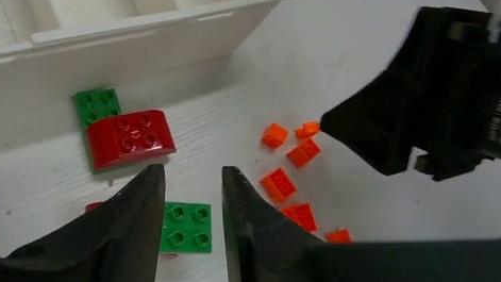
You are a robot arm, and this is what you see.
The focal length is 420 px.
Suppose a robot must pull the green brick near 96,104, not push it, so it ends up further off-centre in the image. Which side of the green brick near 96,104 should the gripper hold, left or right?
left
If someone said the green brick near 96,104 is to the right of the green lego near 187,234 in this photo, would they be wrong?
yes
